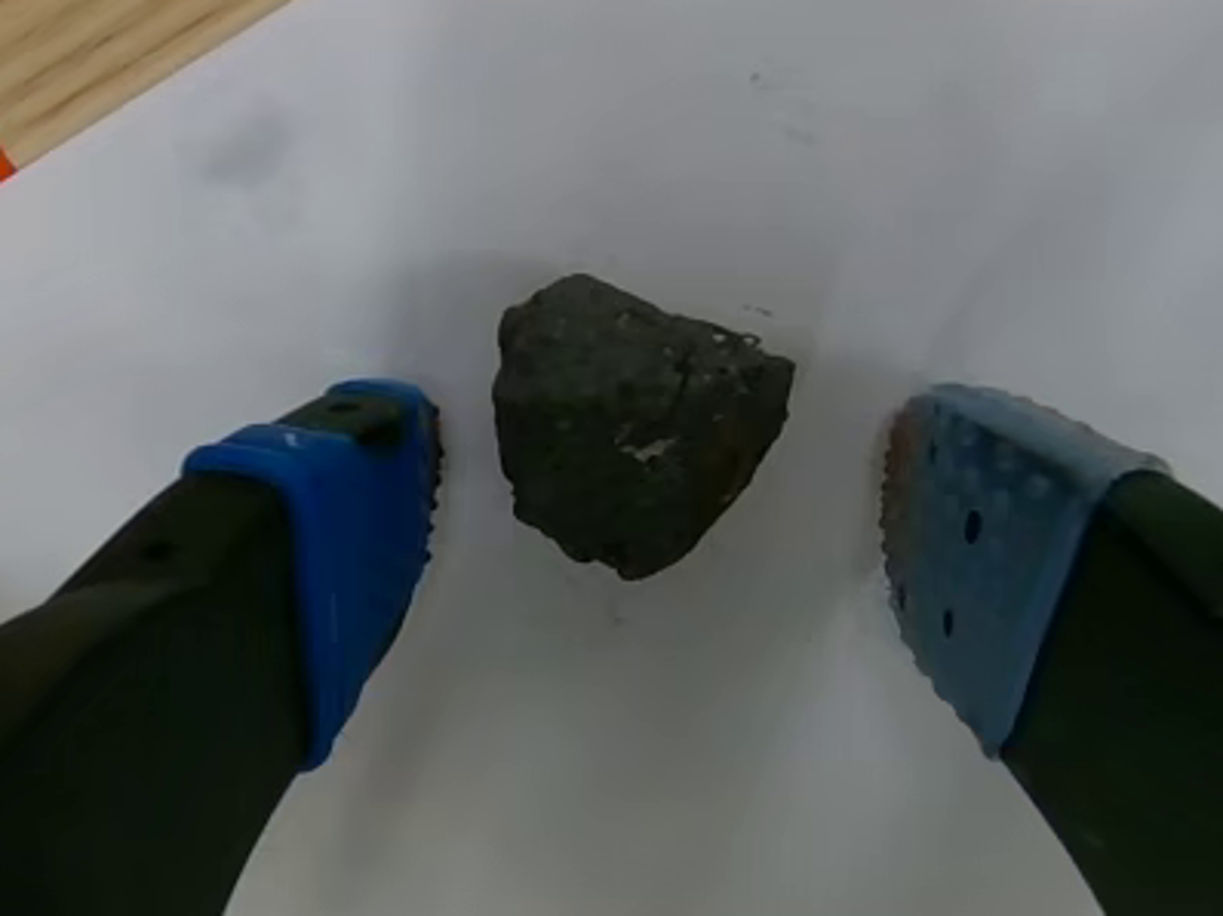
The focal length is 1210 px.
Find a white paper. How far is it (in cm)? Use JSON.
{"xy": [1009, 29], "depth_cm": 10.0}
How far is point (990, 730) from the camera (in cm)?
11.4
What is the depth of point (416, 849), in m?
0.141
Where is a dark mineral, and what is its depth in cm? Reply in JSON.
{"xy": [640, 422], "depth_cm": 9.8}
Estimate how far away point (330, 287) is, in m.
0.112
